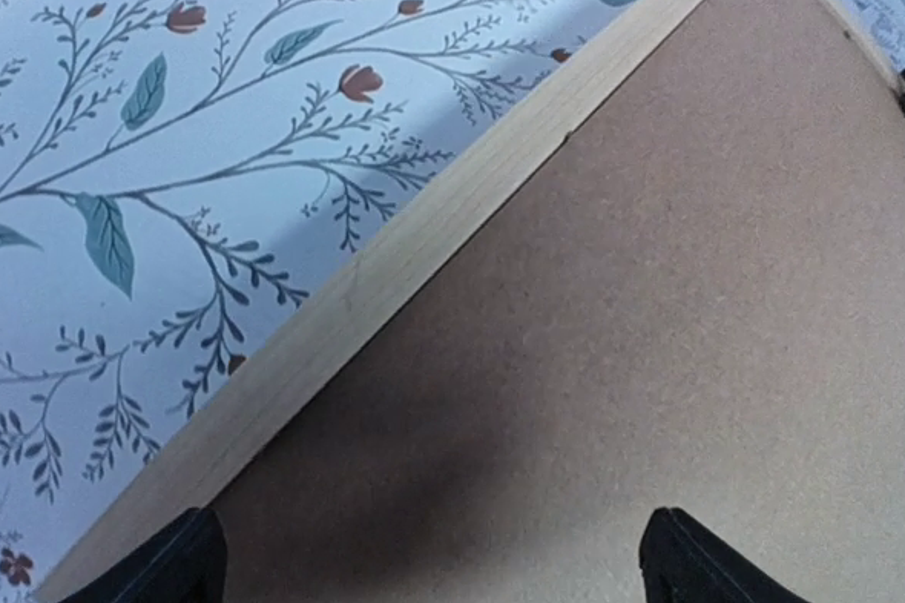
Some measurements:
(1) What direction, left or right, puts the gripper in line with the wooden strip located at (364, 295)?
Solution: Left.
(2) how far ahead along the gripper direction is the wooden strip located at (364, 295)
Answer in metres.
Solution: 0.07 m.
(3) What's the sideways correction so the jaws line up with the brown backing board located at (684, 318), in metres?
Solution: Right: 0.09 m.
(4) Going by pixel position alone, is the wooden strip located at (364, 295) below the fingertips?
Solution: No.
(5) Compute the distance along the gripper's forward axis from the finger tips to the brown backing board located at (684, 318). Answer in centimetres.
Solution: 8 cm.
